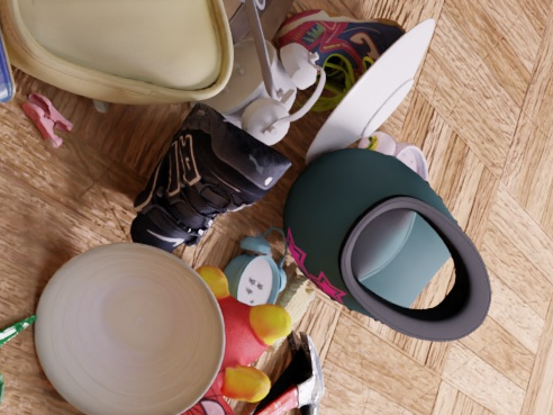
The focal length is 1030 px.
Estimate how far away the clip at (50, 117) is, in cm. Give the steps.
Opposite edges: (23, 102), (62, 144)
True size across the line of sight ≈ 5.2 cm
Apparent size = √((62 - 23)² + (144 - 102)²) = 57 px
Depth = focal length × true size / apparent size = 1030 × 5.2 / 57 = 94.0 cm
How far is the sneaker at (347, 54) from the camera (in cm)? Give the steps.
Opposite edges: (394, 22), (312, 110)
True size across the line of sight ≈ 14.5 cm
Apparent size = √((394 - 312)² + (110 - 22)²) = 120 px
Depth = focal length × true size / apparent size = 1030 × 14.5 / 120 = 124.5 cm
